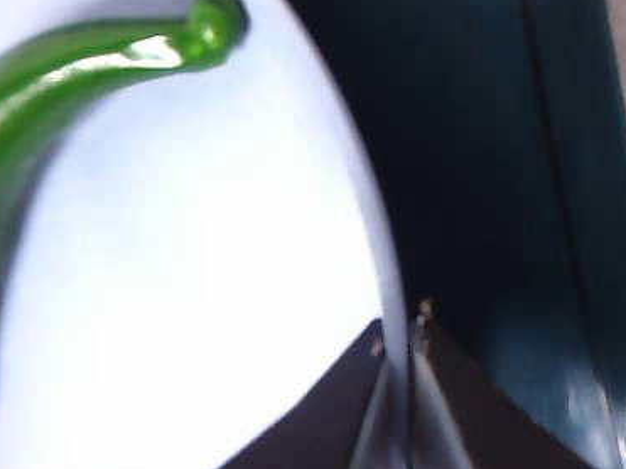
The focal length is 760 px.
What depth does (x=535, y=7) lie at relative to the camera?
5.34 inches

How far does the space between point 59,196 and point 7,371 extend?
2.10 inches

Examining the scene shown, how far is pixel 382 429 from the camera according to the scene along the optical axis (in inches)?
4.36

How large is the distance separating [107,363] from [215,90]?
7.8cm

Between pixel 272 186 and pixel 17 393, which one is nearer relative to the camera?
pixel 272 186

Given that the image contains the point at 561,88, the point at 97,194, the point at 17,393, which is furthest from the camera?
the point at 17,393

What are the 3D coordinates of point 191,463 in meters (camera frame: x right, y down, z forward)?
(-0.028, 0.054, 0.189)

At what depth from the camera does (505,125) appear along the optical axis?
14.4 cm

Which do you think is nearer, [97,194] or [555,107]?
[555,107]

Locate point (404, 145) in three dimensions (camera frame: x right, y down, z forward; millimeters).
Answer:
(19, -18, 157)

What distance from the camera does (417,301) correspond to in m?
0.161

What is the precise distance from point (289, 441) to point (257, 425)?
8.7 centimetres

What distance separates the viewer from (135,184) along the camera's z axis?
180 millimetres

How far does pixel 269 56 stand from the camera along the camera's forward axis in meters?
0.150

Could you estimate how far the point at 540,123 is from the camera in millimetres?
140

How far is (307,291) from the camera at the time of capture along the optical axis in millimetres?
159

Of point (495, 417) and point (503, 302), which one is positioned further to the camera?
point (503, 302)

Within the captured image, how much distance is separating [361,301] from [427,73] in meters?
0.048

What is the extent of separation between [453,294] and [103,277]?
0.286ft

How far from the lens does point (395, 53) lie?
0.155 metres

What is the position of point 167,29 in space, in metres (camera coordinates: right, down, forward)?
(-0.028, -0.040, 0.151)

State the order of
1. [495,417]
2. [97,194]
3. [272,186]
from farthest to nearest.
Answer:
1. [97,194]
2. [272,186]
3. [495,417]

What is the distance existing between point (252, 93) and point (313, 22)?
0.023m
